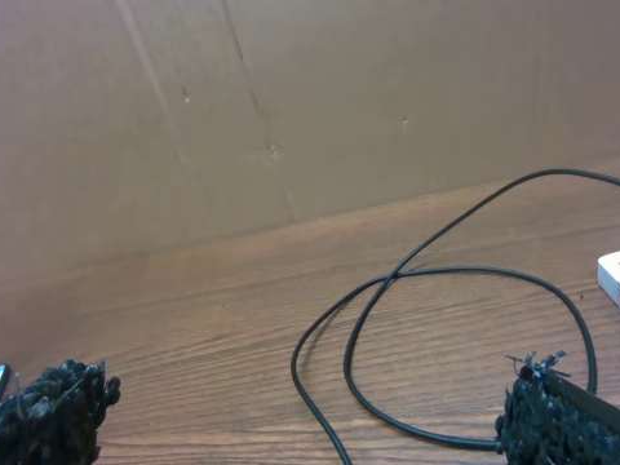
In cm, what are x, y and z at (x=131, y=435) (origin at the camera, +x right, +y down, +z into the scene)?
(-15.2, 17.3, 35.5)

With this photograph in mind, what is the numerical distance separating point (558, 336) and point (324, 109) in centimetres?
40.2

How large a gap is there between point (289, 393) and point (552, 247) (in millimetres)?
294

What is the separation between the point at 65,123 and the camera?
2.125 feet

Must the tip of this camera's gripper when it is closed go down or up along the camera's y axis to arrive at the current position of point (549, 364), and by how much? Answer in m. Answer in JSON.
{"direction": "down", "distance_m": 0.055}

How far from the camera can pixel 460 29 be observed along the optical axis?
0.514 m

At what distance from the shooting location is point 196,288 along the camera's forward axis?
0.561 meters

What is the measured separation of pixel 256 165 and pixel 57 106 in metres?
0.319

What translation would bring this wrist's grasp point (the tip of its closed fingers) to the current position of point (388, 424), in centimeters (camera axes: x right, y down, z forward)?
(5.5, 10.1, 20.0)

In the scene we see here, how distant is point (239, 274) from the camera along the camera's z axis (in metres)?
0.559

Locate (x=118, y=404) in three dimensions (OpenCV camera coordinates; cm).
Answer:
(-18.2, 16.3, 39.5)

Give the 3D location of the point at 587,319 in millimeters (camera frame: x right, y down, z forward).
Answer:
(216, 68, 324)

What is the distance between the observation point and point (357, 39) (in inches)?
21.19

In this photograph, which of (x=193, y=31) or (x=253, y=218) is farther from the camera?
(x=253, y=218)

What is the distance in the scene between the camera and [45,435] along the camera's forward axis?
7.5 centimetres

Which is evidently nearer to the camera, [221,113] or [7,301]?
[221,113]

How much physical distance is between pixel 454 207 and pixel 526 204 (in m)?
0.087

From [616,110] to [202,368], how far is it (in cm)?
58.6

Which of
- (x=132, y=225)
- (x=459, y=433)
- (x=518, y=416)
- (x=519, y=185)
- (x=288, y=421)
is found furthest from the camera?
(x=132, y=225)

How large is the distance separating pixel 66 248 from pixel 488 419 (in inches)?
29.21

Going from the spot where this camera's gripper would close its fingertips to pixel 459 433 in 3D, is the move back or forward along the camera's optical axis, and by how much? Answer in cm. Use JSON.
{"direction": "forward", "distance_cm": 17.7}

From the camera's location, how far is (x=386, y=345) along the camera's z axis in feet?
1.194

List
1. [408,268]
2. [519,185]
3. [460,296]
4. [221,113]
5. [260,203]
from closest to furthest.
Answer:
[460,296] → [408,268] → [519,185] → [221,113] → [260,203]

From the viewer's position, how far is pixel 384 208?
2.011 ft

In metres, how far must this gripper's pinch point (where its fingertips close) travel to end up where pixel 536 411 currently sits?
0.047

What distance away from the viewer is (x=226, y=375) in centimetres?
39.0

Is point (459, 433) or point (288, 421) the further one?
point (288, 421)
